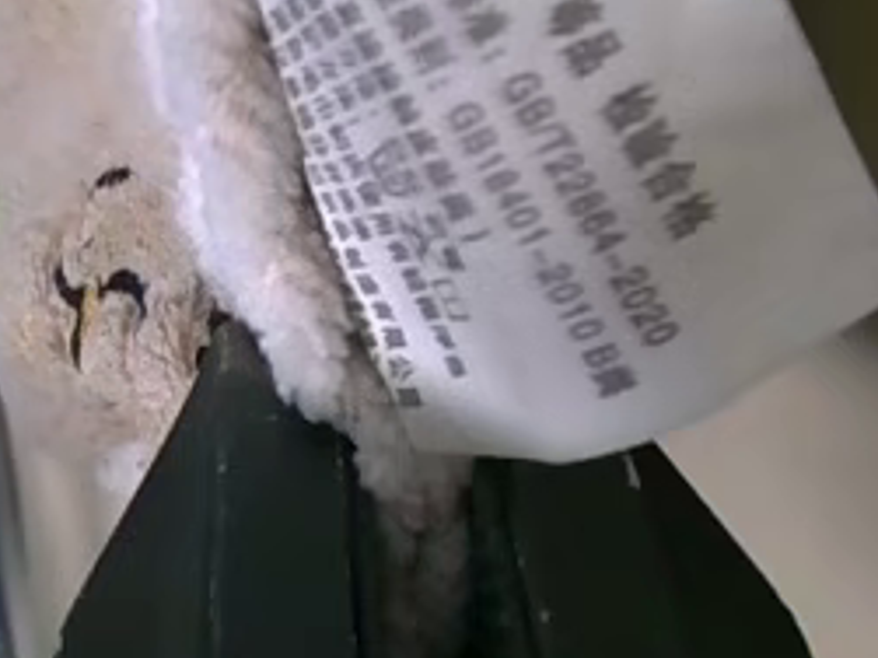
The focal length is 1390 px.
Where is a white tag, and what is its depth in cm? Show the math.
Pixel: (592, 190)
Endpoints: (325, 228), (790, 7)
Size in the image = sqrt((790 - 325)**2 + (228 - 7)**2) = 515 px
Physical size ~ 2.4 cm
Distance from the camera = focal length * physical size / size in the image = 1390 * 2.4 / 515 = 6.5 cm
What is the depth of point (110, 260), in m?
0.118
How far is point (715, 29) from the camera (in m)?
0.060
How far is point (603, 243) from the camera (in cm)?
6.3
